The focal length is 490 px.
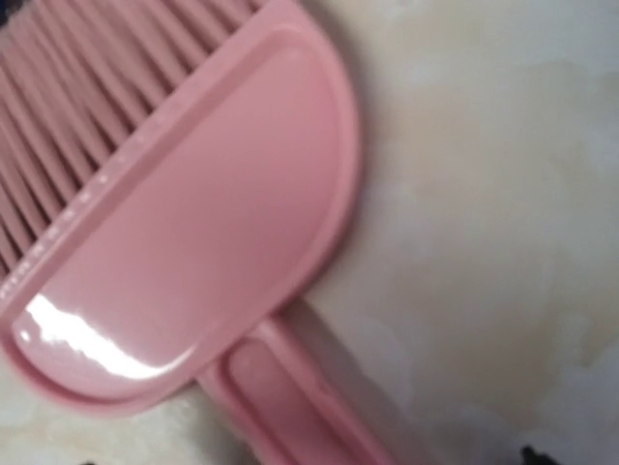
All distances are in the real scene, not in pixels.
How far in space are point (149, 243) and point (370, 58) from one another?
6.9 centimetres

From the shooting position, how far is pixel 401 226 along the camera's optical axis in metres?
0.104

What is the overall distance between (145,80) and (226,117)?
0.025 meters

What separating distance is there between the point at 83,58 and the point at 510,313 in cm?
12.6

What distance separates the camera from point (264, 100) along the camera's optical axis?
11.3 centimetres

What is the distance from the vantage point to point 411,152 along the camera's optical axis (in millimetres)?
104

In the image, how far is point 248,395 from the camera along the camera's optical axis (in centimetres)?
10.8

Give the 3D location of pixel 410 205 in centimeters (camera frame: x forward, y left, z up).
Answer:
(10.3, -2.2, 0.6)

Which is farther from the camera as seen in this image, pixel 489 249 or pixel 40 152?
pixel 40 152

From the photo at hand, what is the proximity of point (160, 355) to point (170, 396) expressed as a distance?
1.1 cm

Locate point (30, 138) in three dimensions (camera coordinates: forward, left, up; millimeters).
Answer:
(126, 77, 27)

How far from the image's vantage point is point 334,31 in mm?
109

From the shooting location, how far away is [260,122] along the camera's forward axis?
113 mm

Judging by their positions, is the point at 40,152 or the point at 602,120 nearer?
the point at 602,120

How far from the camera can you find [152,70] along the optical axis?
4.72 inches

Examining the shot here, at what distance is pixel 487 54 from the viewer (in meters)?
0.100

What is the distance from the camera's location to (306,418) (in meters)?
0.104

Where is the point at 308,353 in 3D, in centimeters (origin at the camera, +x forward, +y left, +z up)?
(10.7, -0.1, -2.6)

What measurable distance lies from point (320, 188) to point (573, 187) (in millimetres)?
54

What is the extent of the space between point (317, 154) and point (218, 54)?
0.034 meters
